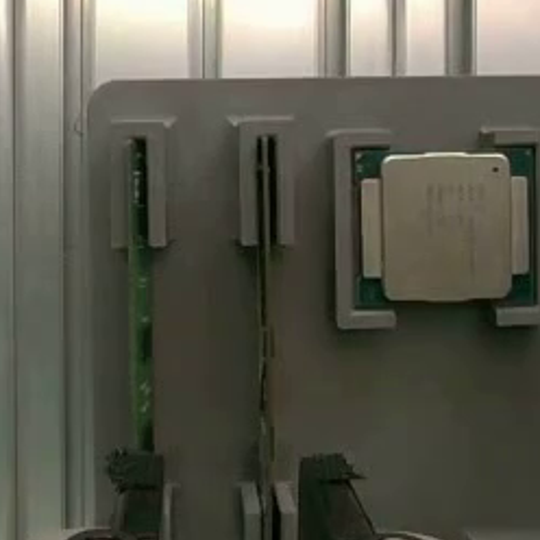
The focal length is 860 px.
Which way should the gripper drift, right or left, to steer clear of the square silver processor? Format: JSON
Answer: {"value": "left"}
If this photo were rotated 360 degrees, which side would the square silver processor be on, left or right? Format: JSON
Answer: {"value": "right"}
